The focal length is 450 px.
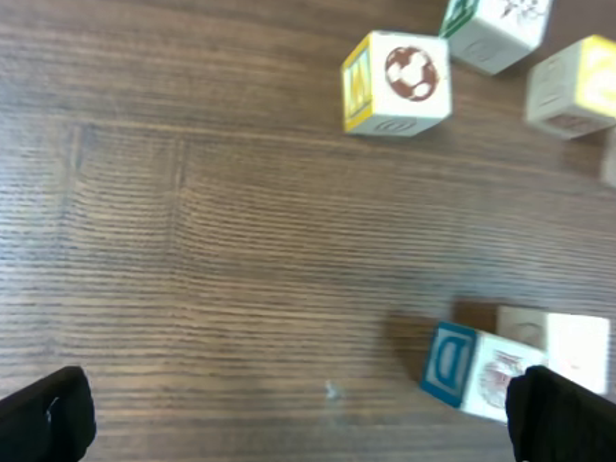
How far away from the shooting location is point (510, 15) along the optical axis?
0.173 meters

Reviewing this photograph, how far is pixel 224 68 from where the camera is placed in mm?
173

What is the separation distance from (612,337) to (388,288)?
0.121 m

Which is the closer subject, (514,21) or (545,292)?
(514,21)

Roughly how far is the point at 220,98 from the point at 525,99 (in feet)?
0.464

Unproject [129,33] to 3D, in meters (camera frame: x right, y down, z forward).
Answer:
(-0.066, -0.073, 0.165)

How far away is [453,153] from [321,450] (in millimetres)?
136

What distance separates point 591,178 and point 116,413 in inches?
9.17

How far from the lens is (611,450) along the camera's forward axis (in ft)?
0.224

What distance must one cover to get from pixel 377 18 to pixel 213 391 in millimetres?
166

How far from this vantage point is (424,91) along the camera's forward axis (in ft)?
0.526

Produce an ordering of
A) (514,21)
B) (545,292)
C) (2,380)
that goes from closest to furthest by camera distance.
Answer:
(2,380)
(514,21)
(545,292)

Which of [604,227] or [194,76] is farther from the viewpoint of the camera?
[604,227]

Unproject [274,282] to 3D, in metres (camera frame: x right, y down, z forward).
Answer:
(-0.013, 0.020, 0.173)

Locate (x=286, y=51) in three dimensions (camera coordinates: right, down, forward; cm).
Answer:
(-0.9, -7.2, 18.0)

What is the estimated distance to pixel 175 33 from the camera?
16.9 cm

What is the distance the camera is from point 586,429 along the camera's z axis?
74 millimetres

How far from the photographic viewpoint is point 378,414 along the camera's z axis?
0.180m

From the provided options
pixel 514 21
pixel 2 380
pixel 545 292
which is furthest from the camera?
pixel 545 292

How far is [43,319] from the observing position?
15.1cm

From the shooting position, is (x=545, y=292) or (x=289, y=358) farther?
(x=545, y=292)

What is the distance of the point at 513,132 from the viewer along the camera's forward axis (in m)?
0.206

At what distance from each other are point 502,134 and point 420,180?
0.160 feet
